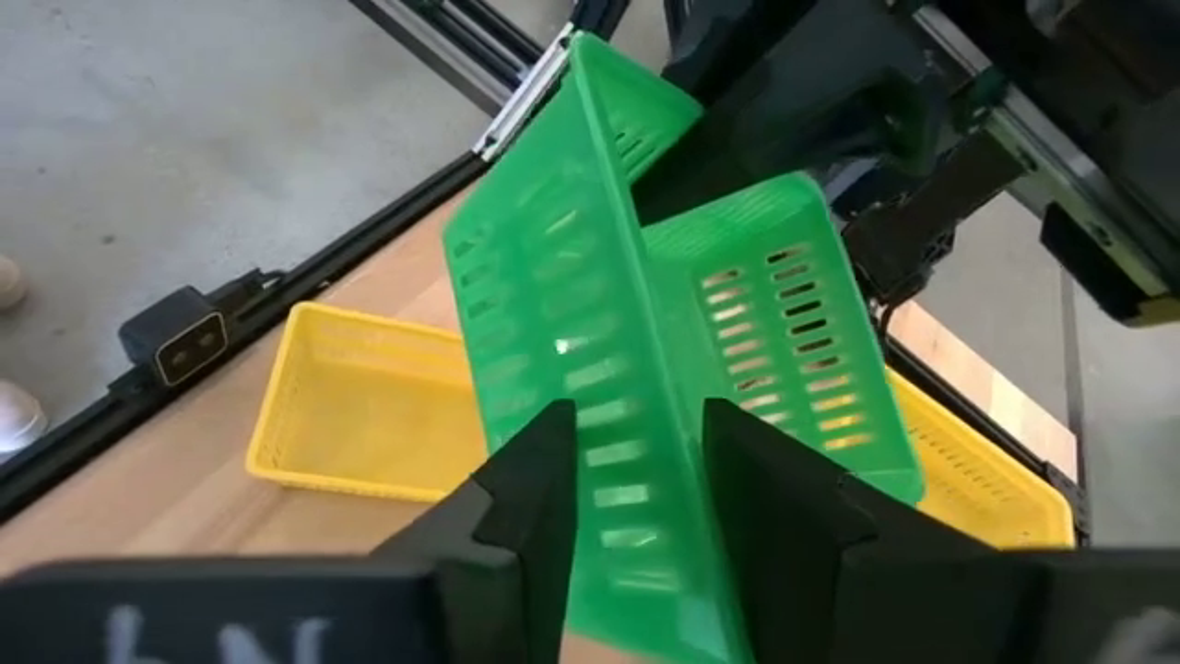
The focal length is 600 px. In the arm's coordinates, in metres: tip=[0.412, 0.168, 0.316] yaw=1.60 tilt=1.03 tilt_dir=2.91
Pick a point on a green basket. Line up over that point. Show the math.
Green basket: at (629, 321)
Where the gripper would land: (648, 430)
Error right in the image ≈ -0.008 m
Error up in the image ≈ 0.015 m
Image right, in the arm's axes = (cos(yaw), sin(yaw)) = (cos(1.60), sin(1.60)) = (-0.029, 1.000)
Image up, in the arm's axes = (-sin(yaw), cos(yaw)) = (-1.000, -0.029)
Move = error right × image right + error up × image up = -0.008 × (-0.029, 1.000) + 0.015 × (-1.000, -0.029) = (-0.015, -0.008) m
New position = tip + move = (0.412, 0.168) + (-0.015, -0.008) = (0.397, 0.160) m
Length of the move = √((-0.015)² + (-0.008)²) = 0.017 m
Lined up before moving (within 0.02 m)? 0.017 < 0.02, so yes
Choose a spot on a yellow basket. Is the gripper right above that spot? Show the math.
Yellow basket: at (365, 430)
Where the gripper would land: (648, 430)
Error right in the image ≈ -0.044 m
Error up in the image ≈ 0.133 m
Image right, in the arm's axes = (cos(yaw), sin(yaw)) = (cos(1.60), sin(1.60)) = (-0.029, 1.000)
Image up, in the arm's axes = (-sin(yaw), cos(yaw)) = (-1.000, -0.029)
Move = error right × image right + error up × image up = -0.044 × (-0.029, 1.000) + 0.133 × (-1.000, -0.029) = (-0.132, -0.048) m
New position = tip + move = (0.412, 0.168) + (-0.132, -0.048) = (0.280, 0.120) m
Length of the move = √((-0.132)² + (-0.048)²) = 0.140 m
Lined up (within 0.02 m)? 0.140 ≥ 0.02, so no
